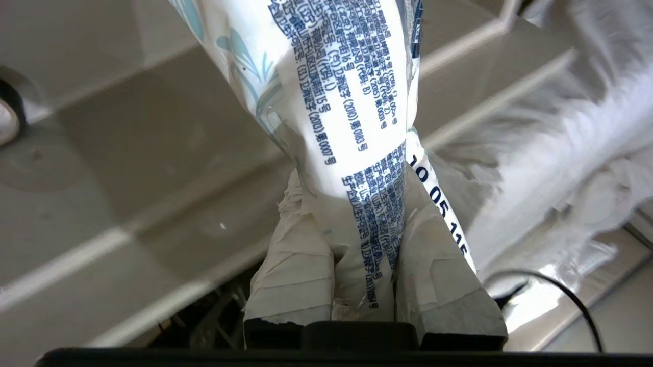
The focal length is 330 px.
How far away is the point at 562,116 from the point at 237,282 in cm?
74.1

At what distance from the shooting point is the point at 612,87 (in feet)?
2.288

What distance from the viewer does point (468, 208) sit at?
73.4 cm

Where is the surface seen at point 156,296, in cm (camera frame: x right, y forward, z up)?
(-10.3, 19.5, -6.8)

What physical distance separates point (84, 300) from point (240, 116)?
15.8 centimetres

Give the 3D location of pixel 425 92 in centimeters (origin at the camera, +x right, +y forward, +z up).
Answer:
(7.4, 25.3, 7.0)

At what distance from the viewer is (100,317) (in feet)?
0.625

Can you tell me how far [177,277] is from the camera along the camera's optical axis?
0.653ft

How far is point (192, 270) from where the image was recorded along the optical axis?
201 millimetres

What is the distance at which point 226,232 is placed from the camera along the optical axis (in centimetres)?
20.9

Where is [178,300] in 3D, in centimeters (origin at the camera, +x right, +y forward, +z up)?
(-8.9, 19.4, -7.0)

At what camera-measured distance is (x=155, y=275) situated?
0.654 ft

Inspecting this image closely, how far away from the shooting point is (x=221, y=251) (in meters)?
0.205

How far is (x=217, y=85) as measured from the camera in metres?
0.278
